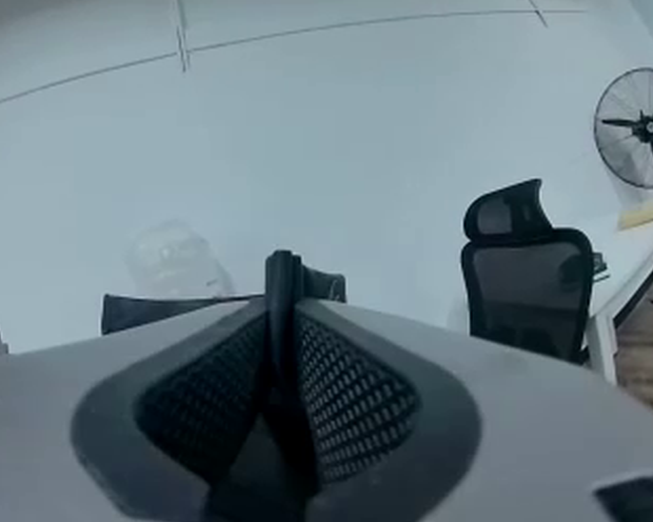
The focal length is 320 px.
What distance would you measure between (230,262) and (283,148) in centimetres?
51.9

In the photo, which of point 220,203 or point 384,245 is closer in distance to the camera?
point 220,203

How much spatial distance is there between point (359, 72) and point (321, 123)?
359 millimetres

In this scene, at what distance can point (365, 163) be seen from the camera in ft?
4.459

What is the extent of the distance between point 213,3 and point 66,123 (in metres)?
0.953

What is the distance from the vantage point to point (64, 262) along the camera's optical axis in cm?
104.5

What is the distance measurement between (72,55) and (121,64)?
0.929ft

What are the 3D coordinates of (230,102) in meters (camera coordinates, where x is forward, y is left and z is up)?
(1.205, 0.413, 0.672)

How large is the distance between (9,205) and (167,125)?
79.8 centimetres

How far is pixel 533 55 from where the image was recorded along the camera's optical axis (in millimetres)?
1691

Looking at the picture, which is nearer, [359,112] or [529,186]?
[529,186]

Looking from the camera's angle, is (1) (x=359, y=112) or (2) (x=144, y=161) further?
(1) (x=359, y=112)

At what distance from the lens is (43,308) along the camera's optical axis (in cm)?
102.6

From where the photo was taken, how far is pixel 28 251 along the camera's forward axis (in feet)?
3.282

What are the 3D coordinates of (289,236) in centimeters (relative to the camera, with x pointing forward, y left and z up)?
(127.6, 14.6, 9.3)

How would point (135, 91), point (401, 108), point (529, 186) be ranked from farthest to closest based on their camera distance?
point (401, 108) > point (135, 91) > point (529, 186)

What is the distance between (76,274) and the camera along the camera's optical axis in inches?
41.78

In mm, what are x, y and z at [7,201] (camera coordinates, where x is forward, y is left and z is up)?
(962, 1345, 144)

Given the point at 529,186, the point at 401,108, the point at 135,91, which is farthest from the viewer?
the point at 401,108

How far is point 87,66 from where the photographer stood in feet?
3.351

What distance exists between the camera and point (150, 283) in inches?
35.19

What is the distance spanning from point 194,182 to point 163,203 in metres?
0.153

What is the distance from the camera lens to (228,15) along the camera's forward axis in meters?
1.188
